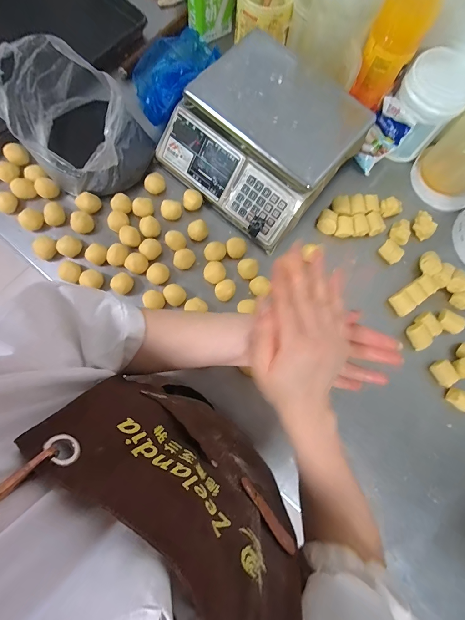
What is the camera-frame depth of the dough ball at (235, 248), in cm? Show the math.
Opposite edges: (236, 236), (236, 259)
Physical size across the line of sight ~ 4.8 cm
Apparent size = 259 - 236 = 23 px
Focal length ~ 310 px
Depth = focal length * physical size / apparent size = 310 * 4.8 / 23 = 64.7 cm
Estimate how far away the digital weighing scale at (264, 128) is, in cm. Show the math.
Opposite edges: (323, 74), (214, 207)
Physical size across the line of sight ~ 35.4 cm
Apparent size = sqrt((323 - 214)**2 + (207 - 74)**2) = 172 px
Depth = focal length * physical size / apparent size = 310 * 35.4 / 172 = 63.8 cm
